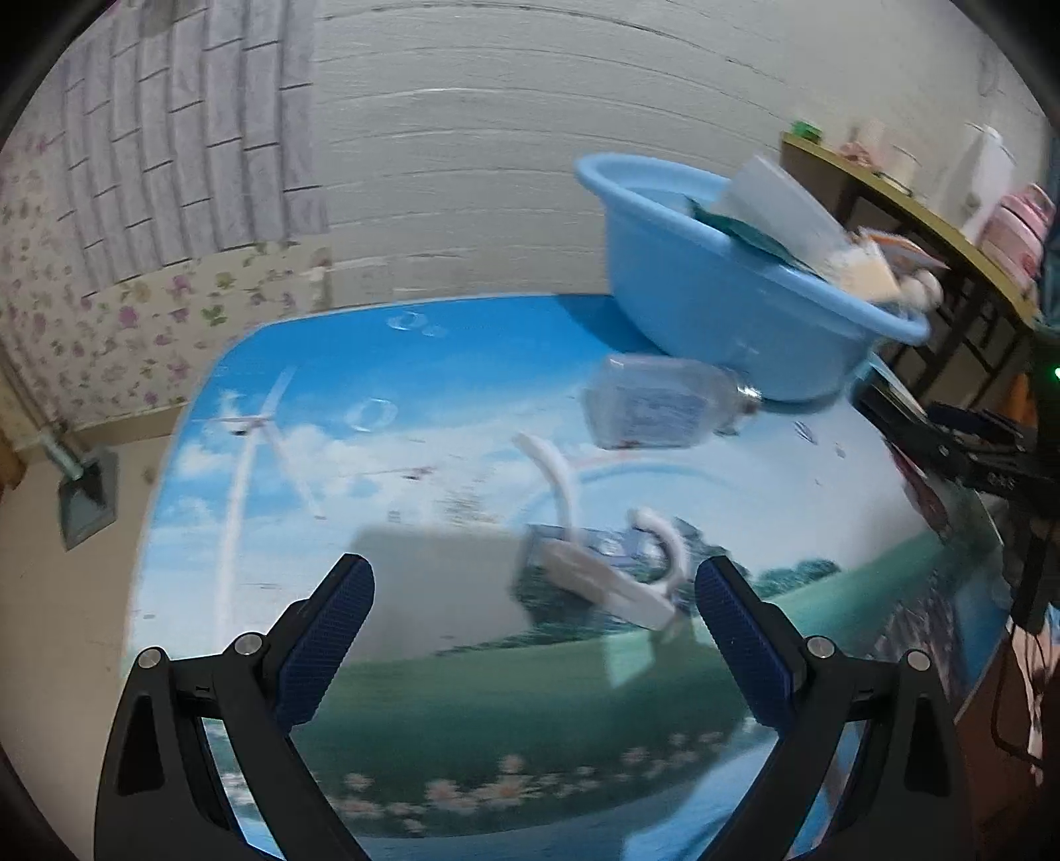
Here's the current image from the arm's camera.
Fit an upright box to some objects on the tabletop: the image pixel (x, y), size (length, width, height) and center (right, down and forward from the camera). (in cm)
- white plastic hook: [568, 565]; [8.9, 5.4, 1.6]; [2.1, 3.4, 14.6] cm

